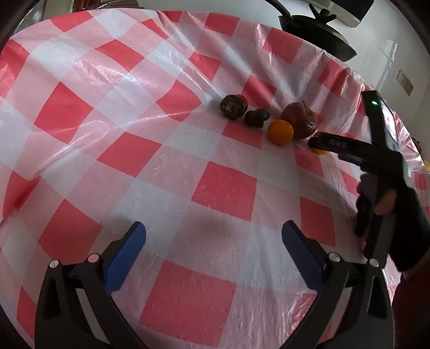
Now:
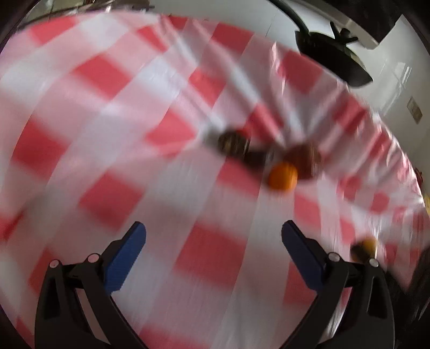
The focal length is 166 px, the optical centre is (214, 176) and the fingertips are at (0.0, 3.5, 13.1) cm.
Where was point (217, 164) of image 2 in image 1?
[221, 123]
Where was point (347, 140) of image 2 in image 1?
[334, 100]
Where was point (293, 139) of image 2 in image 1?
[286, 102]
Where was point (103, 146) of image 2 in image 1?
[120, 112]
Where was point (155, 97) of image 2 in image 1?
[163, 73]
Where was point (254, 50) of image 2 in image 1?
[242, 31]
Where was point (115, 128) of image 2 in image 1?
[131, 96]
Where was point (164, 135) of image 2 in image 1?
[173, 102]
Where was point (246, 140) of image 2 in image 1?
[244, 104]
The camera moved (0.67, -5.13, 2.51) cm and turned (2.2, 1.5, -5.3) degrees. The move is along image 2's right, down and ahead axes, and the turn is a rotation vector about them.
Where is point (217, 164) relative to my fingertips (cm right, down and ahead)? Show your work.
Same point in image 1: (221, 123)
Lens distortion: small
Corrected for the turn = (221, 123) rotated by (-2.2, -1.5, 5.3) degrees = (221, 131)
Disparity in y = 131 - 164 = -33 px
Pixels from centre = 131 - 176 = -45 px
Depth = (focal length · move down - pixels from centre · move ahead) / disparity = (166 · (-5.13) - (-45) · 2.51) / (-33) = (-851.58 - (-112.95)) / (-33) = -738.63 / (-33) = 22.4 cm
Right of the camera = (x - centre x) · depth / focal length = (217 - 214) · 22.4 / 166 = 0.4 cm
Down from the camera = (y - centre y) · depth / focal length = (164 - 176) · 22.4 / 166 = -1.6 cm
From the fingertips = (right, down, depth) - fingertips = (0.4, -1.6, 22.4) - (0.0, 3.5, 13.1) = (0.4, -5.1, 9.3) cm
Would the fingertips close on that exact spot? no
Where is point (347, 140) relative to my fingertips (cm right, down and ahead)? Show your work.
Same point in image 1: (334, 100)
Lens distortion: too large to triangulate
Estimated depth ≈ 20.5 cm
Right of the camera ≈ 22.1 cm
Down from the camera ≈ -6.0 cm
From the fingertips = (right, down, depth) - fingertips = (22.1, -6.0, 20.5) - (0.0, 3.5, 13.1) = (22.1, -9.5, 7.4) cm
Would the fingertips close on that exact spot? no
